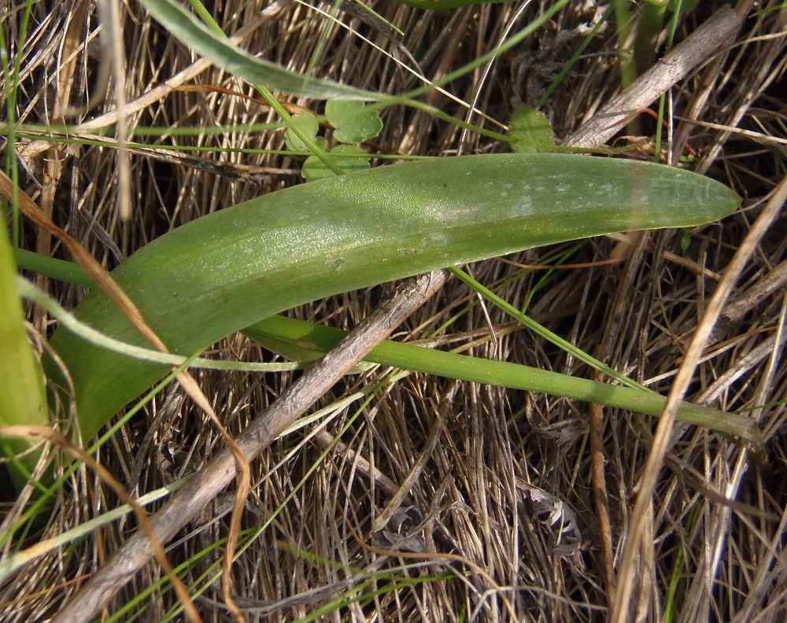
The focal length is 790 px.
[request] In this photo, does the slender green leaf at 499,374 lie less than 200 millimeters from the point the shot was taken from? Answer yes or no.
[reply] Yes.
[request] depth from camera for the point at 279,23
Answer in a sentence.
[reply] In this image, the depth of the point at 279,23 is roughly 148 millimeters.
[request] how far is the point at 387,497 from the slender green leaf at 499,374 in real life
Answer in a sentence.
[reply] The Euclidean distance from the slender green leaf at 499,374 to the point at 387,497 measures 29 millimeters.
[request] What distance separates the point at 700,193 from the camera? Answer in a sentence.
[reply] The point at 700,193 has a depth from the camera of 116 millimeters.
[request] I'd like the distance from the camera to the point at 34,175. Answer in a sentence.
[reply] The point at 34,175 lies at roughly 135 millimeters from the camera.
